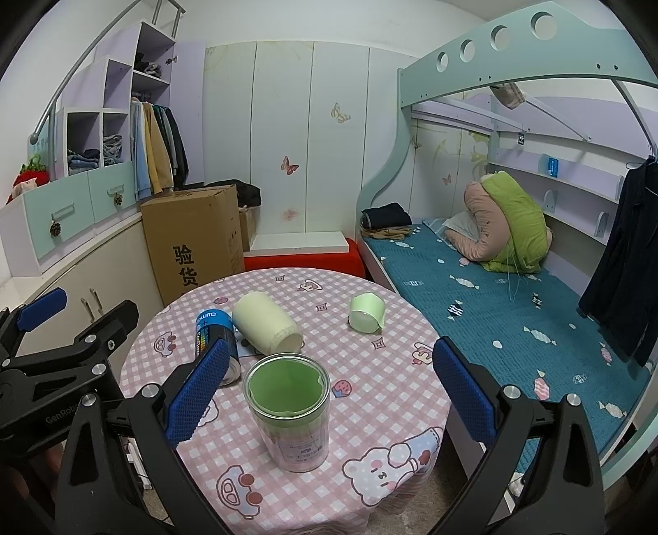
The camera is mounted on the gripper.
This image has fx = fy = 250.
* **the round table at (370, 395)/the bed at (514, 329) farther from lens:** bed
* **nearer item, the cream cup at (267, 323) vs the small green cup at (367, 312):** cream cup
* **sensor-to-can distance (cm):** 33
